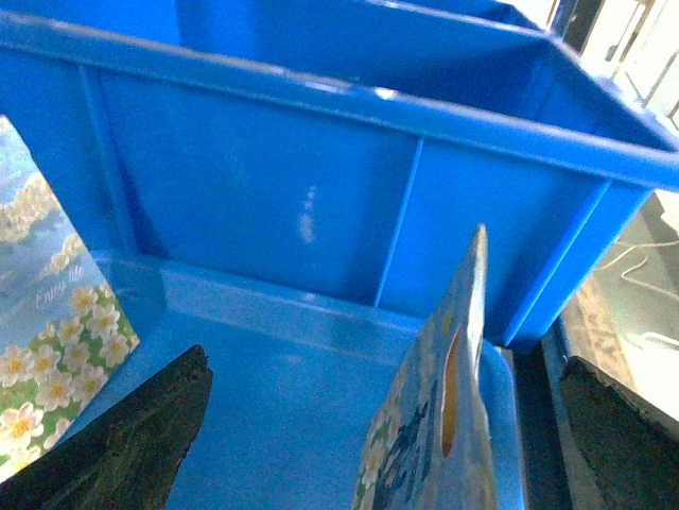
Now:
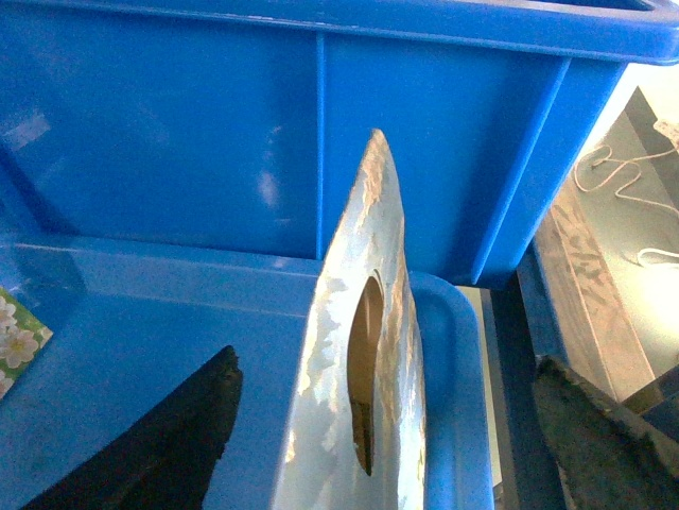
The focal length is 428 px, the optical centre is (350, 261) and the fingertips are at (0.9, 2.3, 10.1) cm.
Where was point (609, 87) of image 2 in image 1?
[638, 203]
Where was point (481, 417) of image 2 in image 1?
[514, 454]
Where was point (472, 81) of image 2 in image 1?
[532, 187]
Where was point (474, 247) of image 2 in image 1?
[511, 314]
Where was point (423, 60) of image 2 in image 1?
[497, 167]
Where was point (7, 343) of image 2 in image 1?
[109, 345]
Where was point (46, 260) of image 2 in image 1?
[140, 277]
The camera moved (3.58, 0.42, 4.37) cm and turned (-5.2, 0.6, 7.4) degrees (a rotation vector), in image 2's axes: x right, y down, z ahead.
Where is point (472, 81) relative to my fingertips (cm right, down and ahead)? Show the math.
Same point in image 1: (532, 187)
Lens distortion: small
Without the rotation = (532, 187) rotated by (5.2, -0.6, -7.4) degrees = (517, 124)
Shift in x = 517 - 472 = 45 px
Pixels from centre = 517 - 350 = 167 px
Depth = (focal length * move right - pixels from centre * move ahead) / shift = (428 * 3.58 - 167 * 4.37) / 45 = (1532.24 - 729.79) / 45 = 802.45 / 45 = 17.8 cm
Right of the camera = (x - centre x) * depth / focal length = (472 - 350) * 17.8 / 428 = 5.1 cm
Down from the camera = (y - centre y) * depth / focal length = (81 - 261) * 17.8 / 428 = -7.5 cm
Offset = (right, down, depth) - fingertips = (5.1, -7.5, 17.8) - (0.9, 2.3, 10.1) = (4.2, -9.8, 7.7) cm
Is that point where the fingertips would close? no
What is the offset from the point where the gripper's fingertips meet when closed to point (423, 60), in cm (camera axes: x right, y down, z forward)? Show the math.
Same point in image 1: (497, 167)
Lens distortion: small
Without the rotation = (497, 167) rotated by (5.2, -0.6, -7.4) degrees = (480, 107)
Shift in x = 480 - 423 = 57 px
Pixels from centre = 480 - 350 = 130 px
Depth = (focal length * move right - pixels from centre * move ahead) / shift = (428 * 3.58 - 130 * 4.37) / 57 = (1532.24 - 568.1) / 57 = 964.14 / 57 = 16.9 cm
Right of the camera = (x - centre x) * depth / focal length = (423 - 350) * 16.9 / 428 = 2.9 cm
Down from the camera = (y - centre y) * depth / focal length = (60 - 261) * 16.9 / 428 = -7.9 cm
Offset = (right, down, depth) - fingertips = (2.9, -7.9, 16.9) - (0.9, 2.3, 10.1) = (2.0, -10.2, 6.8) cm
Is that point where the fingertips would close? no
